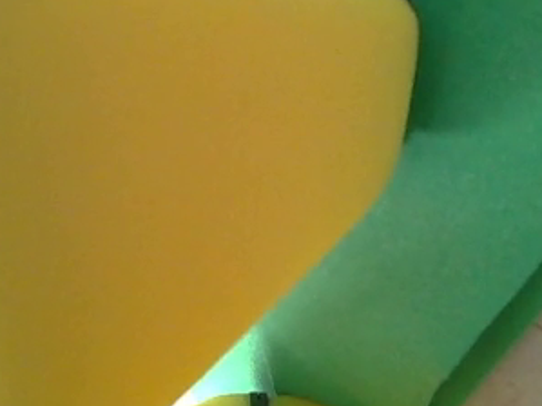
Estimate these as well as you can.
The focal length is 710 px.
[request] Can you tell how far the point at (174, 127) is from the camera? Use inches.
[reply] 1.2 inches
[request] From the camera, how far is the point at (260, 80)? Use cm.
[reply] 3.5 centimetres
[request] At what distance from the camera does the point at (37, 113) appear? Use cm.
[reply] 2.5 centimetres
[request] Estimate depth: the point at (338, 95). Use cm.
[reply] 4.2 centimetres
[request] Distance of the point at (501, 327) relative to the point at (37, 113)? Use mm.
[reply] 48 millimetres
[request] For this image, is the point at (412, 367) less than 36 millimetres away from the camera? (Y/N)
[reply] N
